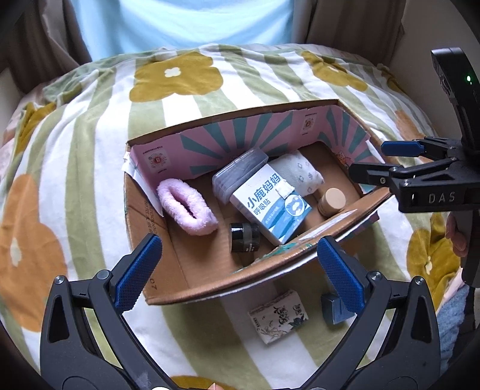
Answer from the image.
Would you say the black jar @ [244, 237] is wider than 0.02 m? Yes
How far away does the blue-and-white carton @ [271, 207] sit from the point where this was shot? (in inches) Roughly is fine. About 9 in
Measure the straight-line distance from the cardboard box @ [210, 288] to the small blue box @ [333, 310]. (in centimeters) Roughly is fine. About 17 cm
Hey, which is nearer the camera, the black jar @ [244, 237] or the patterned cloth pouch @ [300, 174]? The black jar
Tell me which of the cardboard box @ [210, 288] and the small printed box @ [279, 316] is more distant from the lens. The small printed box
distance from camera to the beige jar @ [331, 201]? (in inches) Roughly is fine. About 9 in
